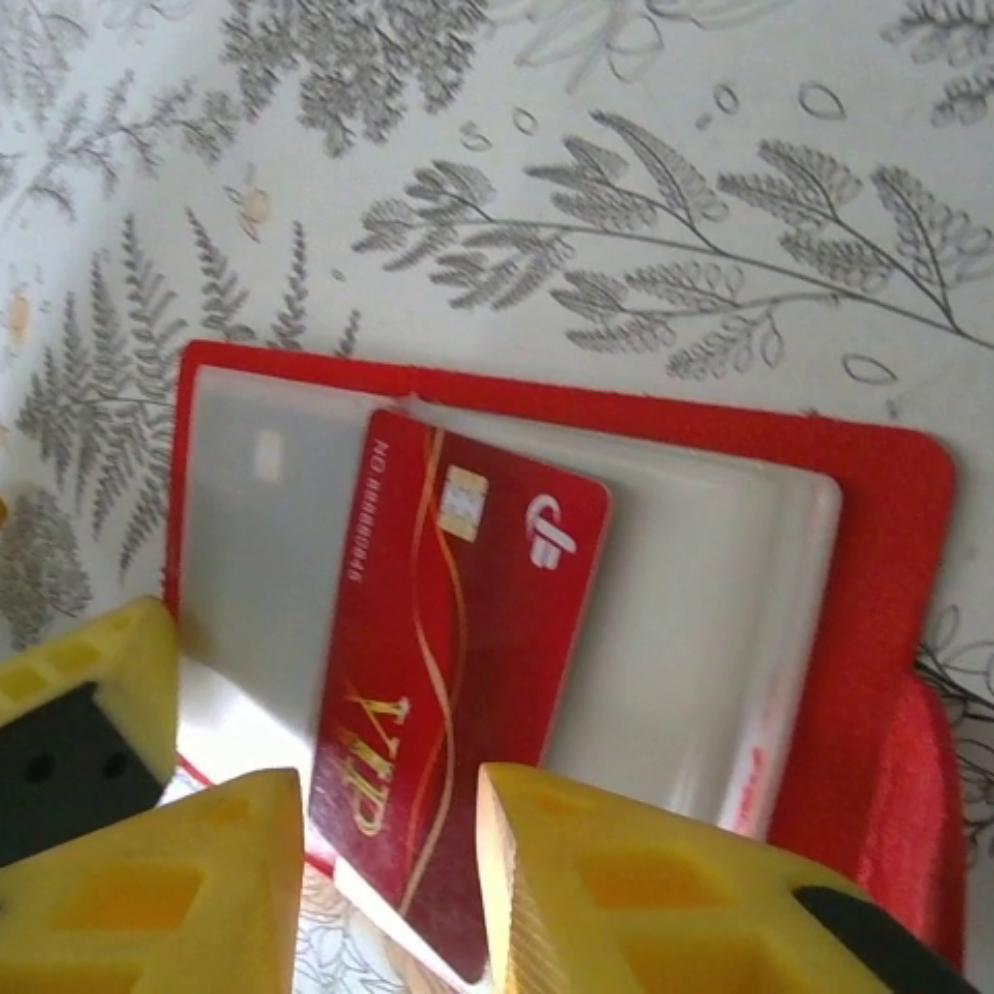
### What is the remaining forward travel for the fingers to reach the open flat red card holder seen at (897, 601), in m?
0.015 metres

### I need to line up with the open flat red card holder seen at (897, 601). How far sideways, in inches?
2.5 inches to the right

